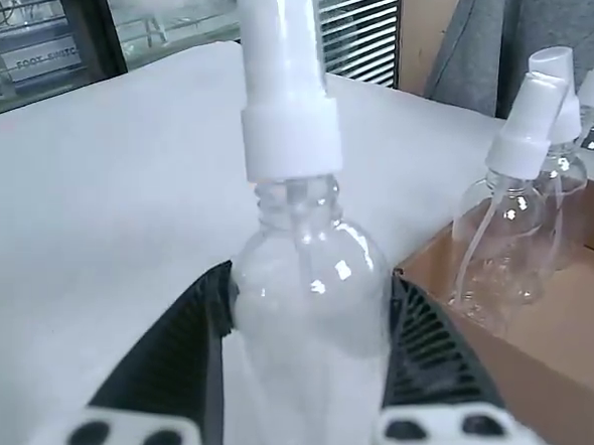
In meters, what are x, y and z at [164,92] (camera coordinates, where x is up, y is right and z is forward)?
(0.179, -0.181, 0.631)

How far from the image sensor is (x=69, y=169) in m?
0.471

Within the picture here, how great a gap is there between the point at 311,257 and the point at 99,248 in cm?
30.5

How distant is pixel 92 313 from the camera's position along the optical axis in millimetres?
311

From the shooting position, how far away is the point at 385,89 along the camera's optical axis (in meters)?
0.607

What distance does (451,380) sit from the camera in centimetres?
8.7

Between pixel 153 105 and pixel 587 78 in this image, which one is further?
pixel 153 105

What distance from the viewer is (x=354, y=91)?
1.995 feet

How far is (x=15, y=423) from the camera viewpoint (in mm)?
249

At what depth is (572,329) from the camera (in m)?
0.269

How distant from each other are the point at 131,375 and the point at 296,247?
0.044 meters

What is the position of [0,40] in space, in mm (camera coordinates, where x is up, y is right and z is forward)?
(241, -393, 614)

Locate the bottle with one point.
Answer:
[311,310]

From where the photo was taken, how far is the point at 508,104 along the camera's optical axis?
0.503 meters

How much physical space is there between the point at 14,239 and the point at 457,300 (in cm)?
34.8

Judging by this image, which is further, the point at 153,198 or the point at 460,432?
the point at 153,198

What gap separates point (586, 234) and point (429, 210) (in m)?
0.115
